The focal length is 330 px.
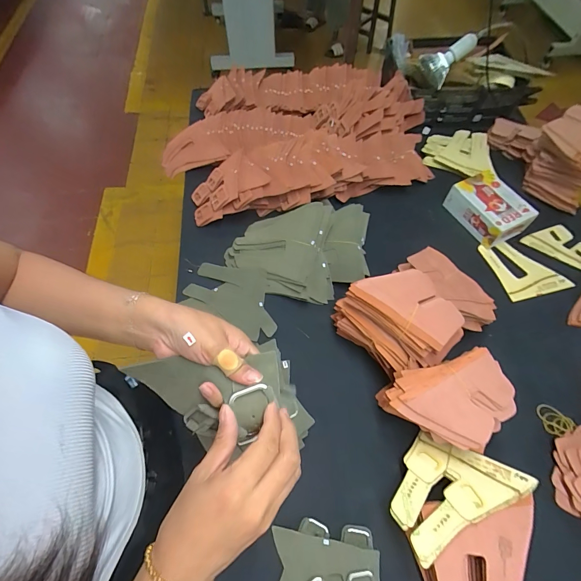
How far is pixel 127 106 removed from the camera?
2.108 m

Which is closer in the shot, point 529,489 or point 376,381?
point 529,489

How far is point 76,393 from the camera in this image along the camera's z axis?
24.6cm

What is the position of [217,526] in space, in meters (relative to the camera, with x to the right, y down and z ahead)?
(-0.051, 0.165, 0.228)

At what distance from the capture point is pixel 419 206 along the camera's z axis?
807 mm

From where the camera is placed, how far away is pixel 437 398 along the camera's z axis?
0.489 meters

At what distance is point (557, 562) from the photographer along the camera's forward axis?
0.489 metres

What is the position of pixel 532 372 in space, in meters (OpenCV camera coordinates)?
(0.462, 0.156, 0.624)

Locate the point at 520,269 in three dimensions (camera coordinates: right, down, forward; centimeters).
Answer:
(51.6, -4.8, 73.5)

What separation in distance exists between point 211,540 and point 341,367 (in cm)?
43.7

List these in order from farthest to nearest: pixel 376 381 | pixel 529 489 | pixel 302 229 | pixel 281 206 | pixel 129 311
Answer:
pixel 281 206, pixel 302 229, pixel 376 381, pixel 529 489, pixel 129 311

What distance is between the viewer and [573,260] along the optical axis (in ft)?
2.411

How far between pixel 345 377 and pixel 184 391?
0.375 m

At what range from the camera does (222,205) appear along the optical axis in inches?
29.37

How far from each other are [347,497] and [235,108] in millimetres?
956

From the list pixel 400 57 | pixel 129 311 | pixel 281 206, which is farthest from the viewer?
pixel 400 57

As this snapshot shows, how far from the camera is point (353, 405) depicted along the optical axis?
1.988ft

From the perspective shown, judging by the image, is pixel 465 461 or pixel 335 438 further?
pixel 335 438

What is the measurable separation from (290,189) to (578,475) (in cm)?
72.5

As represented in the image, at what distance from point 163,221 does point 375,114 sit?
1151mm

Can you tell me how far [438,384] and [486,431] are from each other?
0.091 metres

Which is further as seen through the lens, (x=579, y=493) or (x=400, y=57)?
(x=400, y=57)

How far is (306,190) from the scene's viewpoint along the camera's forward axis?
73.4 centimetres
